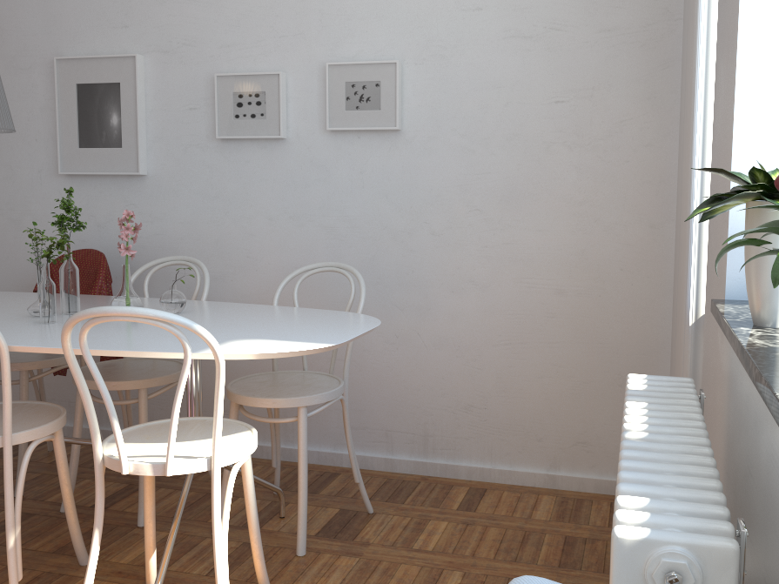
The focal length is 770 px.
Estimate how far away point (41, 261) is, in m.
2.31
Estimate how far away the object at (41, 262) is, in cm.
248.7
